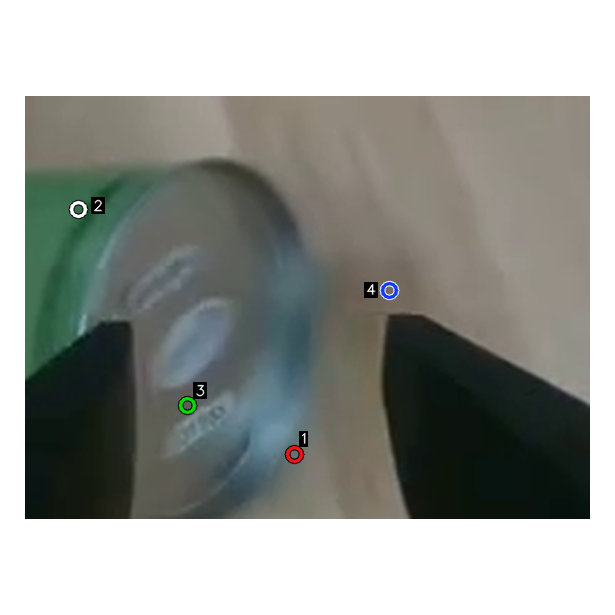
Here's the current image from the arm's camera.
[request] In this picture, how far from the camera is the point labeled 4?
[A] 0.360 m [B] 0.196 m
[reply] B
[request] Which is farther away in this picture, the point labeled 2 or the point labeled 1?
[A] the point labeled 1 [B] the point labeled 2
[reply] A
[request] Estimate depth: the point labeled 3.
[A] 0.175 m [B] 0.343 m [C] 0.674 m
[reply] A
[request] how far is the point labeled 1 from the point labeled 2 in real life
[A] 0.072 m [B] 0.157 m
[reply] A
